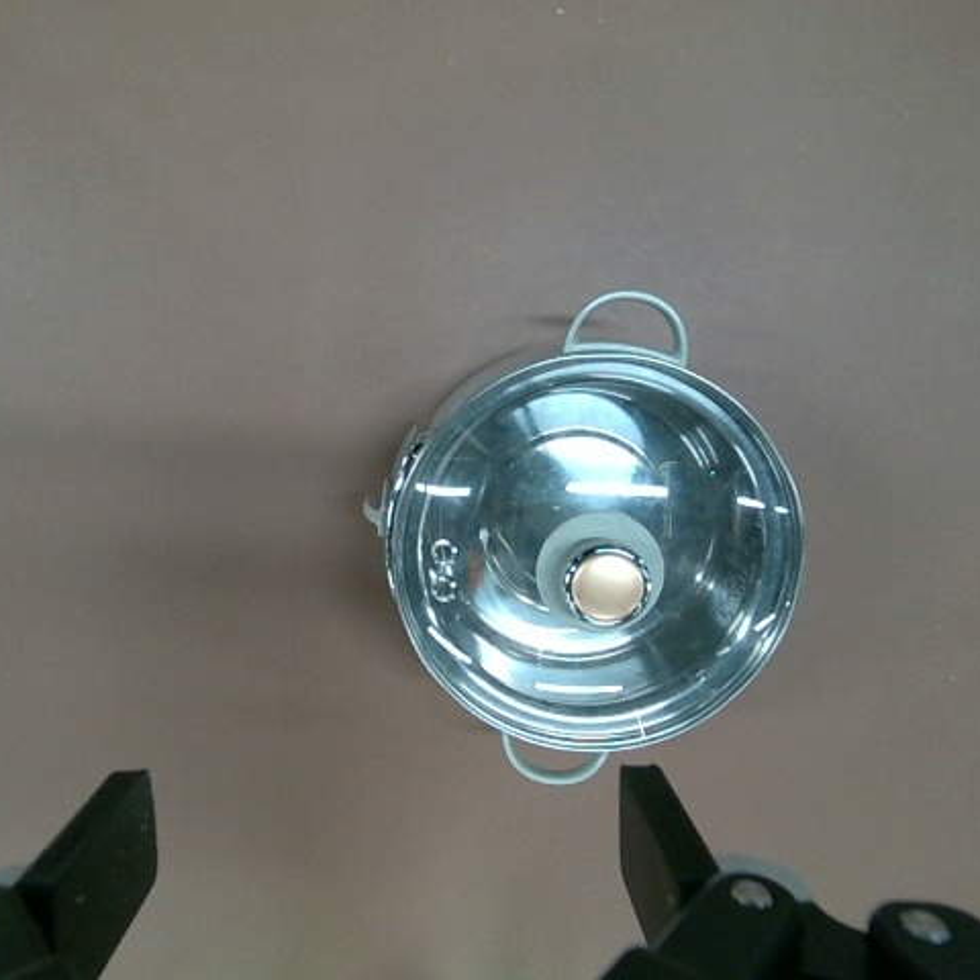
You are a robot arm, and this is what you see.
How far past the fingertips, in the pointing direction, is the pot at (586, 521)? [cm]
27.3 cm
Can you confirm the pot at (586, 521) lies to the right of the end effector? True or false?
True
